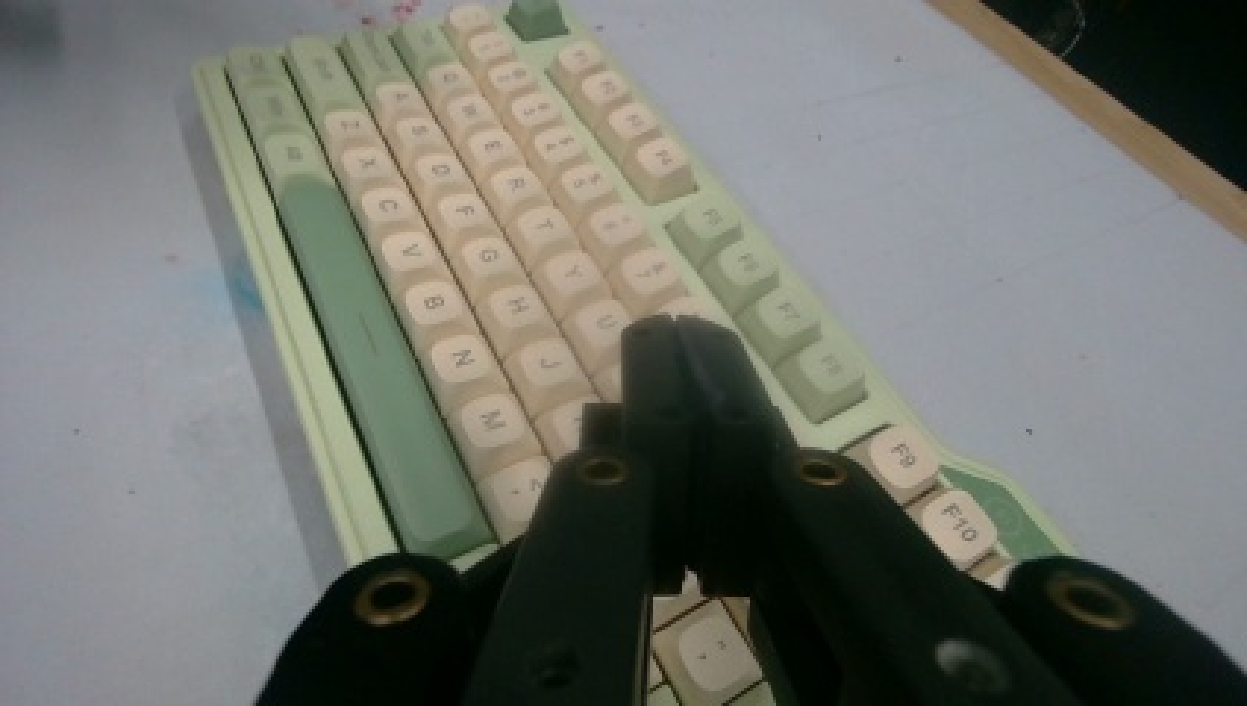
[request] After a quarter turn to the right, which edge would the green spacebar be closer to, the bottom or top?
(A) top
(B) bottom
[reply] A
[request] Which half of the photo could you skip when looking for the green spacebar, right or left?
(A) left
(B) right
[reply] B
